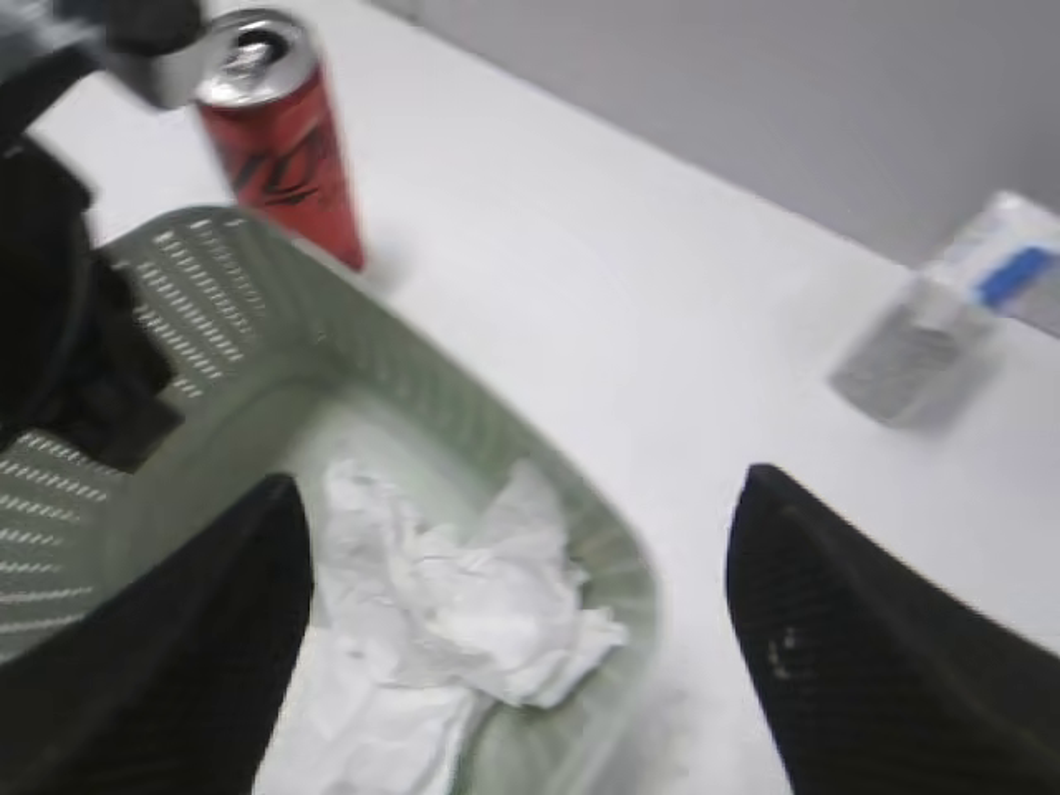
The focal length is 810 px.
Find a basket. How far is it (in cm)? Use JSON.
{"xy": [300, 376], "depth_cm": 37.6}
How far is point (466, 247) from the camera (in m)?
0.439
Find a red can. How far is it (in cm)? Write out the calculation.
Location: (262, 103)
Edges: (220, 159), (336, 131)
Size in pixels = √((336 − 220)² + (159 − 131)²) = 119 px
True size ≈ 4.3 cm
Depth = focal length × true size / size in pixels = 810 × 4.3 / 119 = 29.3 cm
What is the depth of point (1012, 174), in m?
0.380
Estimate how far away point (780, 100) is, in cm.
42.8
